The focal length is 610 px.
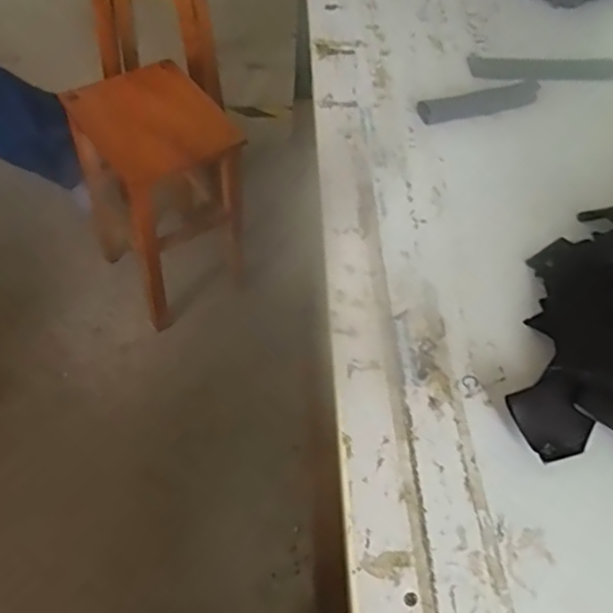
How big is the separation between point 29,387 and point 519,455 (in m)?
1.173

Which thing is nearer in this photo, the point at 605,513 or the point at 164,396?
the point at 605,513

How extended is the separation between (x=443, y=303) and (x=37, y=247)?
124.4 cm

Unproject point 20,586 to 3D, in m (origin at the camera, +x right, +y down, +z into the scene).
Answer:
(-0.510, 0.500, 1.081)

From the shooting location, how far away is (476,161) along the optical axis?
0.632m

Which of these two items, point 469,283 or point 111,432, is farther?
point 111,432

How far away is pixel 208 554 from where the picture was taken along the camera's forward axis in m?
1.111

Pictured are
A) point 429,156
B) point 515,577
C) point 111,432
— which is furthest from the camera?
point 111,432

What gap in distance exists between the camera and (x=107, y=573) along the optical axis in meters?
1.101

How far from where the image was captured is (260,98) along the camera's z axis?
242.5cm

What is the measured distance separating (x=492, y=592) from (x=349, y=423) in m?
0.140

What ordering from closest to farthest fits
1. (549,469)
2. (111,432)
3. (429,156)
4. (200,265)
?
(549,469) → (429,156) → (111,432) → (200,265)

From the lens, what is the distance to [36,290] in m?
1.441

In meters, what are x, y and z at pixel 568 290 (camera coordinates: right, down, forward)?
(0.218, -0.014, 0.504)

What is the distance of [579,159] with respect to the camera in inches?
25.00

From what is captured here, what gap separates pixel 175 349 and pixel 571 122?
39.25 inches

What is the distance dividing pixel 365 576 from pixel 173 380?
1.052m

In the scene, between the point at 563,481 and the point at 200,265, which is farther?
the point at 200,265

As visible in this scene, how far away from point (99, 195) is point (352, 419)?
1.145 meters

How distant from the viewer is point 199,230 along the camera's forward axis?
4.188 ft

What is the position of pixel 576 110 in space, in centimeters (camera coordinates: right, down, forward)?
(30.5, -22.1, 68.6)

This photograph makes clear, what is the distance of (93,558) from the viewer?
44.13 inches

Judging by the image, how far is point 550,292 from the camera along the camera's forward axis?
1.688 feet
